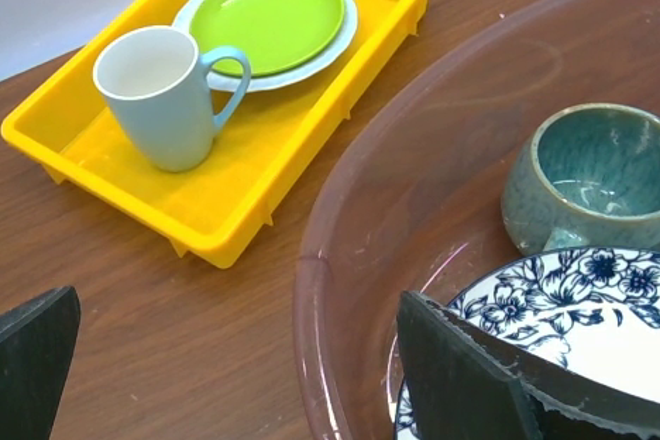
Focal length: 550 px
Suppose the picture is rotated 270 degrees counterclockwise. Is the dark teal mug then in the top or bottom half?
Bottom.

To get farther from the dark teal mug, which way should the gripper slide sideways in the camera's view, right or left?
Left.

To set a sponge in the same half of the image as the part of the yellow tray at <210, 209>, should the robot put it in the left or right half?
Left.

